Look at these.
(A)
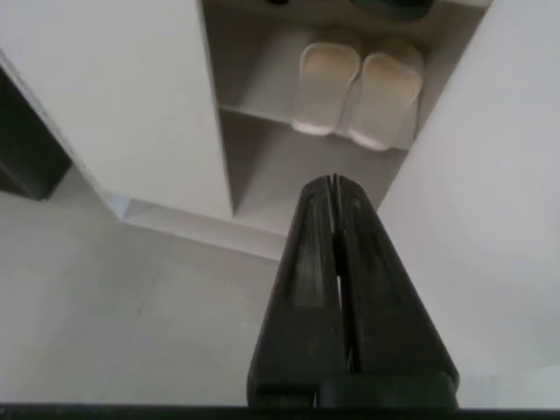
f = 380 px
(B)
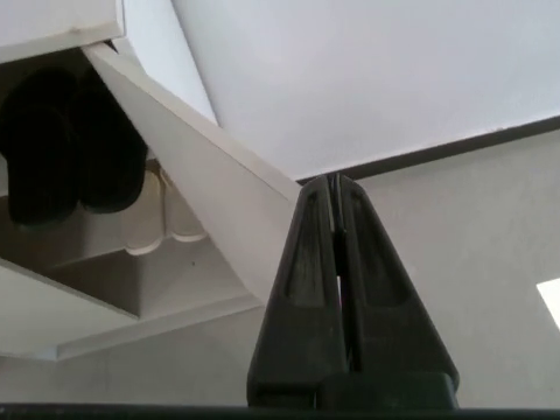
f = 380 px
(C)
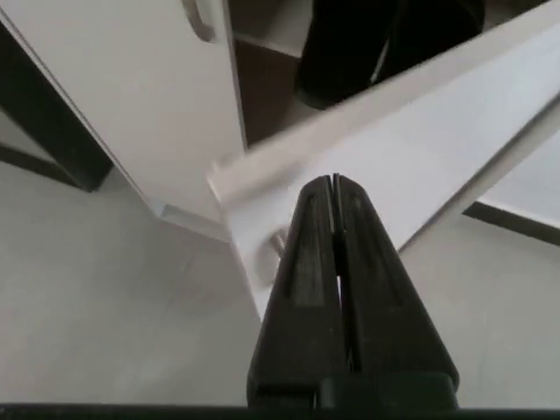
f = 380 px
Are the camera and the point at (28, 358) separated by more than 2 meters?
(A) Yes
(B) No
B
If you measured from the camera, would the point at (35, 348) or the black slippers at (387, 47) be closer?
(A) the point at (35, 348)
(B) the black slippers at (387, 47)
B
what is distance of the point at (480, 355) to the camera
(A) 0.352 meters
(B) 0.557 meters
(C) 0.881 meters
C
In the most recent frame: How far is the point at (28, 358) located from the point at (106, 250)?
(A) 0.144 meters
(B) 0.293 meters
B
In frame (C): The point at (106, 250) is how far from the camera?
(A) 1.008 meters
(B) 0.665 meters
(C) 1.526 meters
A
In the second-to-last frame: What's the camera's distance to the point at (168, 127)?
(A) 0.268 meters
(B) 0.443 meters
A
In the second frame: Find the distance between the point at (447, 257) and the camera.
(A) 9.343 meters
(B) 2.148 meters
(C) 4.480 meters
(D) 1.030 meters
D
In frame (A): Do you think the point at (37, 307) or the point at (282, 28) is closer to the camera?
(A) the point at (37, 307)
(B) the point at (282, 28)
B
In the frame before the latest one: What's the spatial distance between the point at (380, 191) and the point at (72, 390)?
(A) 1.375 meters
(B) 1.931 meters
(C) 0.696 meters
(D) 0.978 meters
D
